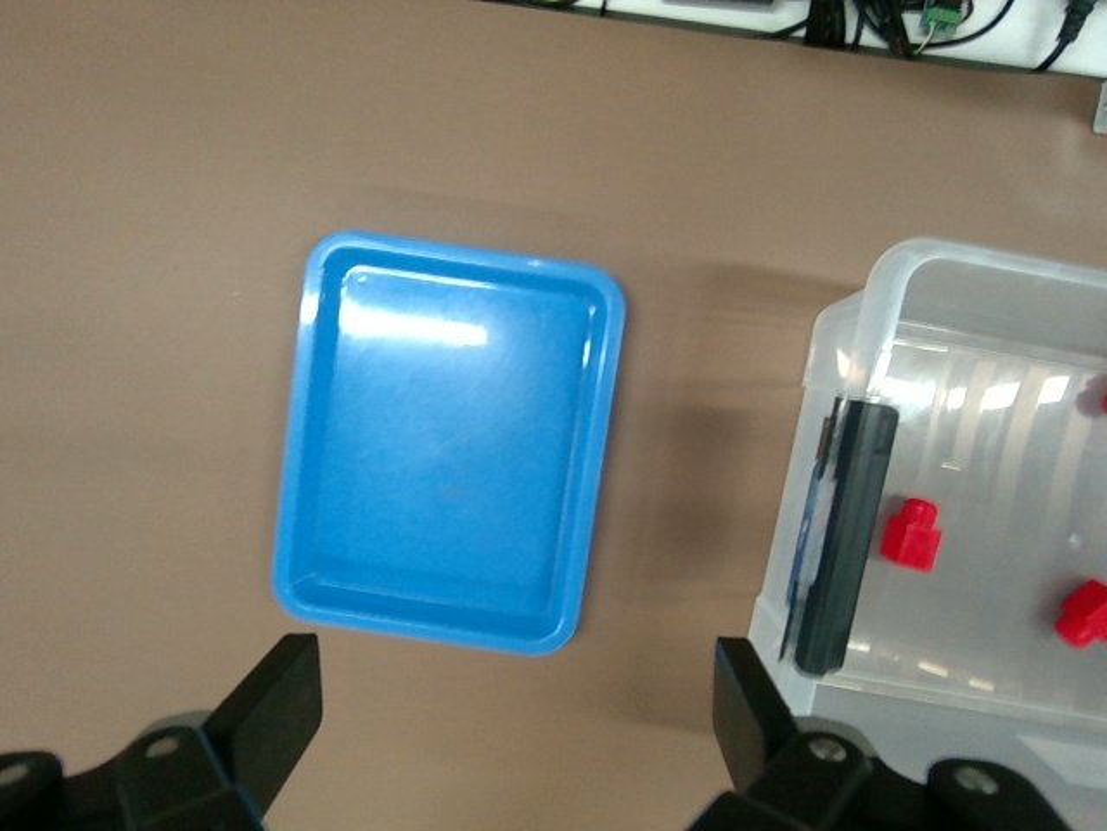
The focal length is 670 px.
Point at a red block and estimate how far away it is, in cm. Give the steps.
Position in the image: (912, 541)
Edge pixels: (904, 564), (924, 500)
Apparent size = sqrt((924 - 904)**2 + (564 - 500)**2) = 67 px
Physical size ~ 5.6 cm
Depth = focal length * physical size / apparent size = 670 * 5.6 / 67 = 56.0 cm
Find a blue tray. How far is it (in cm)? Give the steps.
Position in the image: (455, 373)
Edge pixels: (415, 636), (471, 250)
Apparent size = sqrt((471 - 415)**2 + (636 - 250)**2) = 390 px
Physical size ~ 32.9 cm
Depth = focal length * physical size / apparent size = 670 * 32.9 / 390 = 56.5 cm
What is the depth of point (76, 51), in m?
0.558
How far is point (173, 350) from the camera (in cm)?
58.1
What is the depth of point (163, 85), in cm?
56.0
